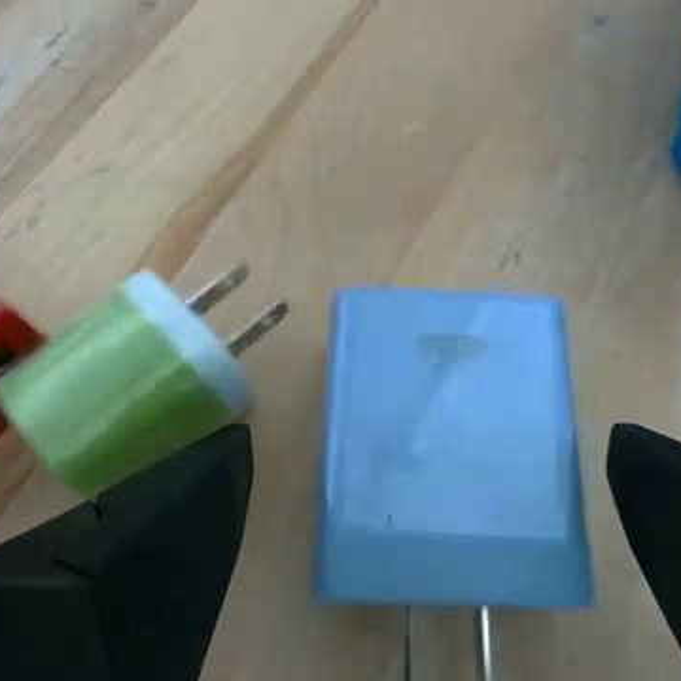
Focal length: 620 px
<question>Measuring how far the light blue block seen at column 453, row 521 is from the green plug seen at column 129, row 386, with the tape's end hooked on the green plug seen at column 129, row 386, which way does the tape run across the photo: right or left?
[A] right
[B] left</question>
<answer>[A]</answer>
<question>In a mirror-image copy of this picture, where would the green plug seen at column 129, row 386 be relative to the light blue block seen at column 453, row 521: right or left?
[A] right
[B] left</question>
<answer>[A]</answer>
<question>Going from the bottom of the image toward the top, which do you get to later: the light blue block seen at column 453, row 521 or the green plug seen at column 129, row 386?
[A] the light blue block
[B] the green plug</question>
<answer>[B]</answer>
